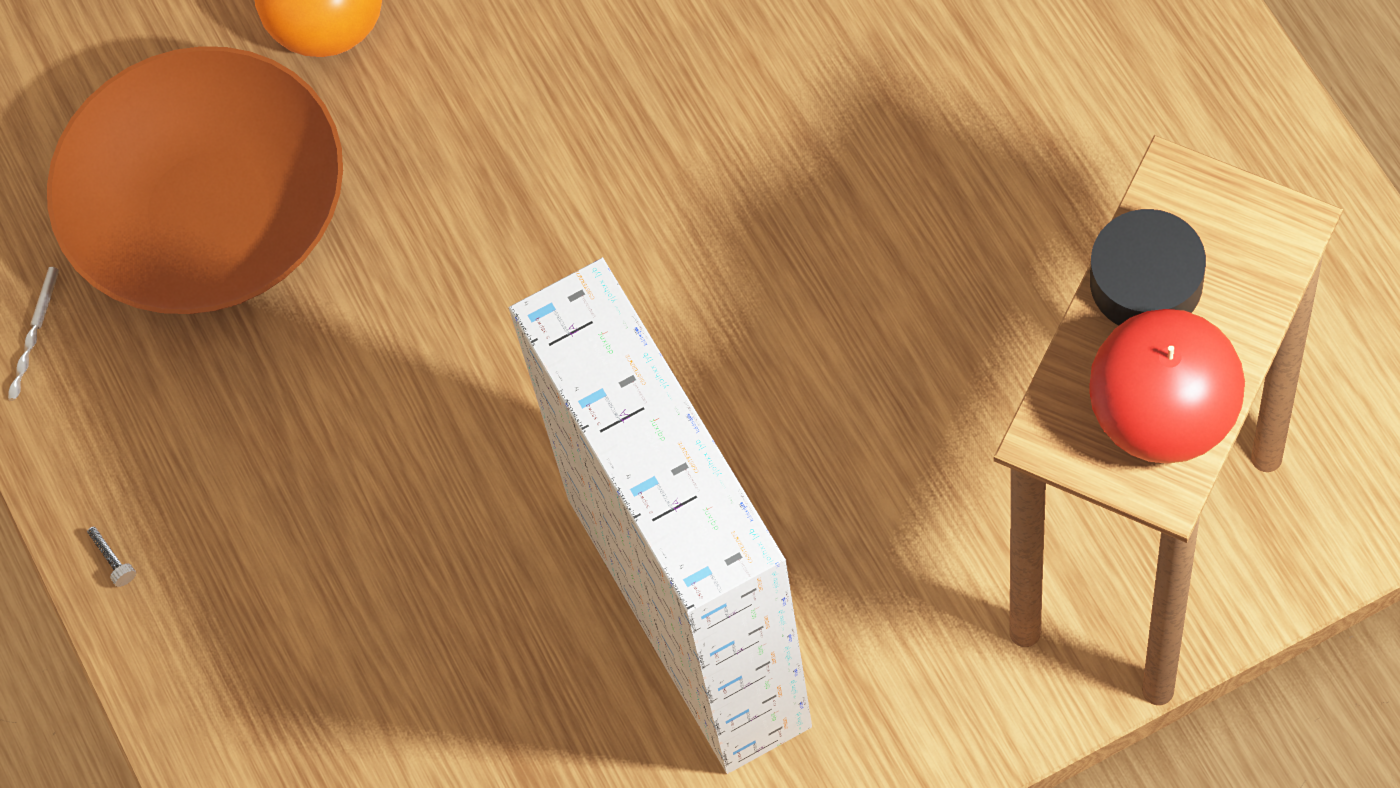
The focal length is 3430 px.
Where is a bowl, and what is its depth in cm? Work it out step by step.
Position in the image: (194, 180)
Edge pixels: (48, 180), (341, 180)
Apparent size = 341 - 48 = 293 px
Physical size ≈ 17.7 cm
Distance = focal length * physical size / apparent size = 3430 * 17.7 / 293 = 207.2 cm
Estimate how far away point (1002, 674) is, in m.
1.927
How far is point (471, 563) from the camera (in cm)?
197.9
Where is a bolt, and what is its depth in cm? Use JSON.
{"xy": [119, 569], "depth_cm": 198.0}
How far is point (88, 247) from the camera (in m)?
2.054
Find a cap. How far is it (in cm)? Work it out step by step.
Position in the image: (1146, 265)
Edge pixels: (1090, 274), (1205, 253)
Apparent size = sqrt((1205 - 1090)^2 + (274 - 253)^2) = 117 px
Physical size ≈ 5.7 cm
Distance = focal length * physical size / apparent size = 3430 * 5.7 / 117 = 167.1 cm
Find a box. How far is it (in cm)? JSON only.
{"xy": [666, 514], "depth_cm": 169.4}
